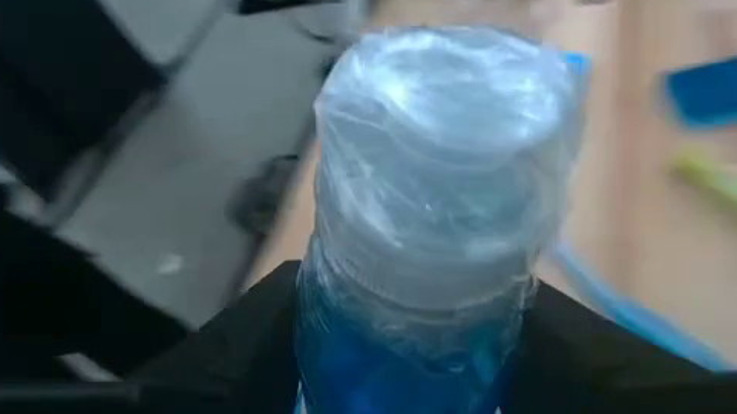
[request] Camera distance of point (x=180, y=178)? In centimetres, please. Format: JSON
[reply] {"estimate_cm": 205.5}
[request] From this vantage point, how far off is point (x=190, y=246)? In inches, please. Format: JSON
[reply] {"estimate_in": 70.4}
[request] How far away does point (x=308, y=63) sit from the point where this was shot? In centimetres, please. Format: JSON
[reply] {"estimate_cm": 224.5}
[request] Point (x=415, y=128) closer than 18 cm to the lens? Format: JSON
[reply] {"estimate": true}
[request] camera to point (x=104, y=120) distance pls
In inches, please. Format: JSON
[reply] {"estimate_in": 91.7}
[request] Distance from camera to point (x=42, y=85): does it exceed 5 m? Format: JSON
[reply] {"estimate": false}
